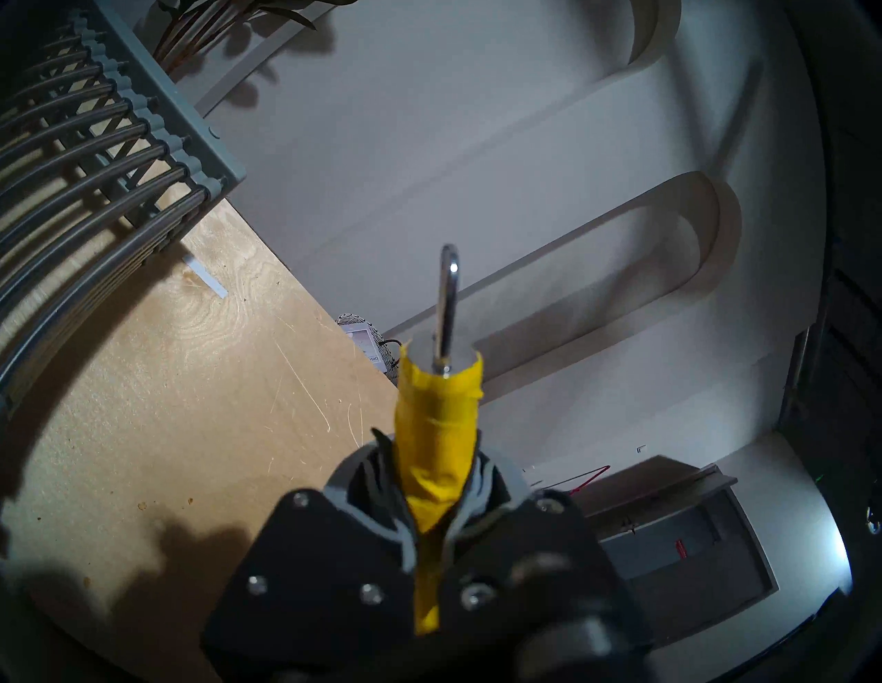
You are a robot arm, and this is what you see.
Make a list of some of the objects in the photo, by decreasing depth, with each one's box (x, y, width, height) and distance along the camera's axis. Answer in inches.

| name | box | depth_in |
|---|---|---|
| gray open cabinet | [576, 465, 202, 182] | 144.4 |
| white electronic device | [340, 322, 48, 52] | 53.7 |

